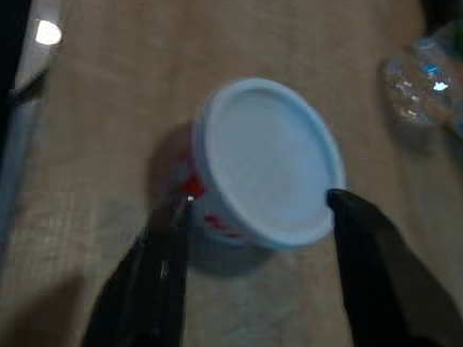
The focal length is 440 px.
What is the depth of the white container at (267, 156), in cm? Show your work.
True span ~ 6.5 cm
Edges: (256, 243), (278, 83)
Span in pixels = sqrt((278 - 256)**2 + (243 - 83)**2) = 162 px
Distance = focal length * true span / span in pixels = 440 * 6.5 / 162 = 17.7 cm
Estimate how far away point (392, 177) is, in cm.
28.4
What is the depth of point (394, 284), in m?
0.07
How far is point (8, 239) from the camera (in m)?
0.15
